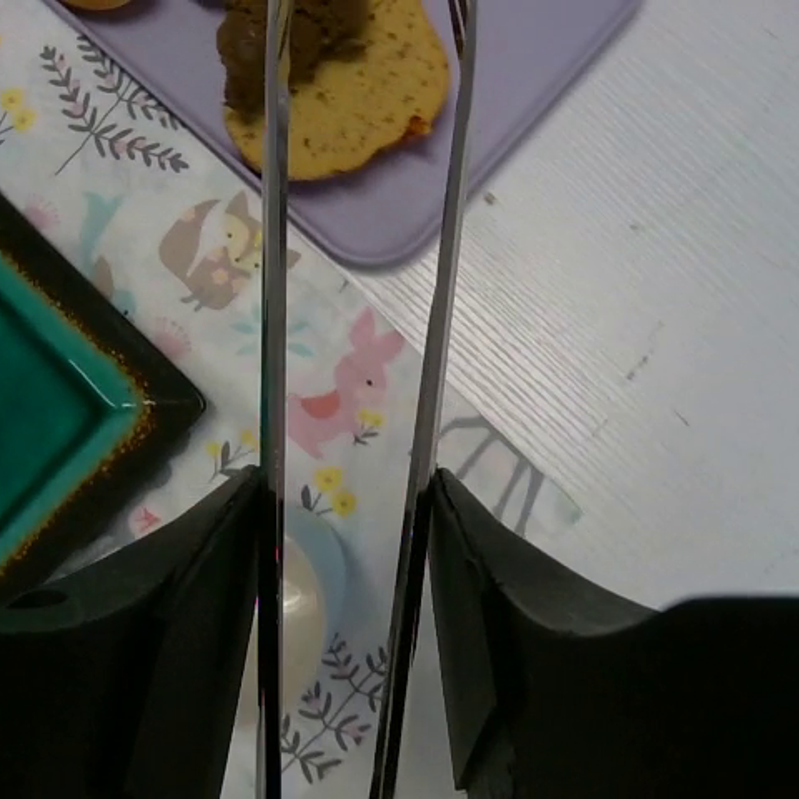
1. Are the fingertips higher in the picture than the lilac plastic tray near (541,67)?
no
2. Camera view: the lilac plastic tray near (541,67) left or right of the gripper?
right
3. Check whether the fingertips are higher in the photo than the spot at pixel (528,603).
yes
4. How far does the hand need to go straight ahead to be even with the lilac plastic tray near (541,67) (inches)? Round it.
10
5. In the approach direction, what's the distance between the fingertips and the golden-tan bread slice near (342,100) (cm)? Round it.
23
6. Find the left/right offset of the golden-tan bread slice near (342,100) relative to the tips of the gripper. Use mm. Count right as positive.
-11
